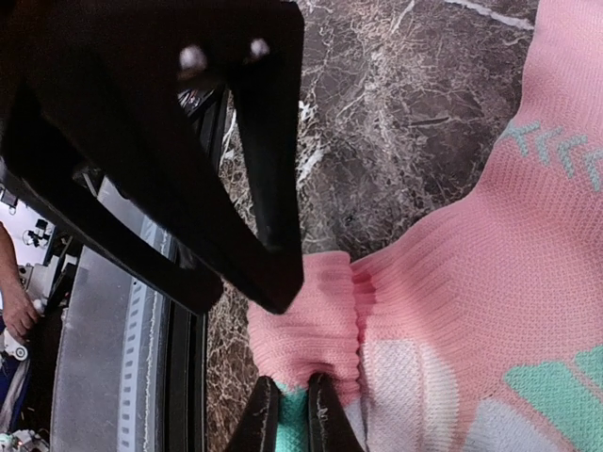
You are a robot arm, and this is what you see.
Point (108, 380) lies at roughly 241 millimetres from the camera.
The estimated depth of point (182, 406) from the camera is 158 millimetres.
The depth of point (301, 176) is 164 millimetres.
